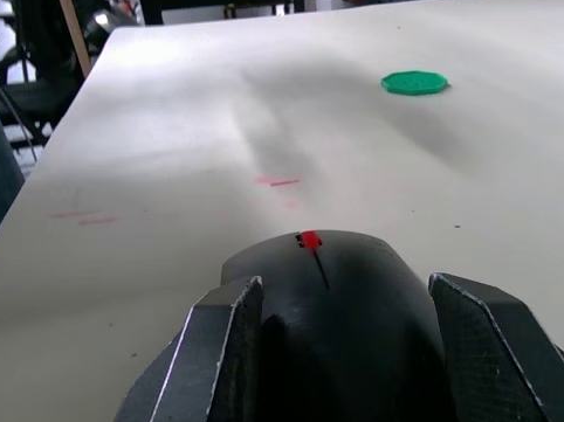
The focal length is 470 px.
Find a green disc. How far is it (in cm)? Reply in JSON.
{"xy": [400, 82], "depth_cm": 32.1}
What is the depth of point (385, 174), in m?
0.22
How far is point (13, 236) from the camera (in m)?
0.19
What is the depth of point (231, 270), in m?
0.14
